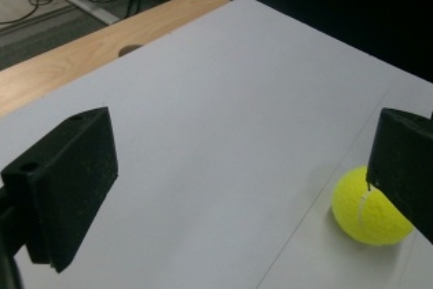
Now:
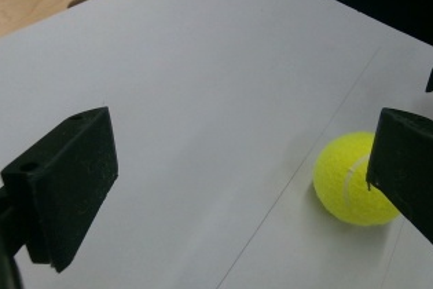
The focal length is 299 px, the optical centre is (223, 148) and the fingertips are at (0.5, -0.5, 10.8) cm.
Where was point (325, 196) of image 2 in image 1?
[342, 219]
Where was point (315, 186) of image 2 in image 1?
[333, 210]
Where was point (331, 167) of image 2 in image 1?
[347, 194]
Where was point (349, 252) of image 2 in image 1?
[364, 268]
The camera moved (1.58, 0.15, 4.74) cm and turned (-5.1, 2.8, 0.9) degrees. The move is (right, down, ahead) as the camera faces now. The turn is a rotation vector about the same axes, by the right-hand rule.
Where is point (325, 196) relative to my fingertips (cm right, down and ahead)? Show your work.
Match in image 1: (342, 219)
Lens distortion: small
Without the rotation = (342, 219) rotated by (5.1, -2.8, -0.9) degrees = (324, 189)
Parallax in y = 189 - 196 = -7 px, too small to triangulate
Depth by eye ≈ 21.0 cm
Right of the camera = (x - centre x) × depth / focal length = (325 - 223) × 21.0 / 299 = 7.2 cm
Down from the camera = (y - centre y) × depth / focal length = (196 - 148) × 21.0 / 299 = 3.4 cm
From the fingertips = (right, down, depth) - fingertips = (7.2, 3.4, 21.0) - (0.5, -0.5, 10.8) = (6.7, 3.9, 10.2) cm
Between the fingers? no
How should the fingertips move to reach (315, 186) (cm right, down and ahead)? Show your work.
Match in image 1: (333, 210)
Lens distortion: small
Without the rotation = (333, 210) rotated by (5.1, -2.8, -0.9) degrees = (316, 180)
Parallax in y = 180 - 186 = -6 px, too small to triangulate
Depth by eye ≈ 22.0 cm
Right of the camera = (x - centre x) × depth / focal length = (315 - 223) × 22.0 / 299 = 6.8 cm
Down from the camera = (y - centre y) × depth / focal length = (186 - 148) × 22.0 / 299 = 2.8 cm
From the fingertips = (right, down, depth) - fingertips = (6.8, 2.8, 22.0) - (0.5, -0.5, 10.8) = (6.3, 3.3, 11.2) cm
Between the fingers? no
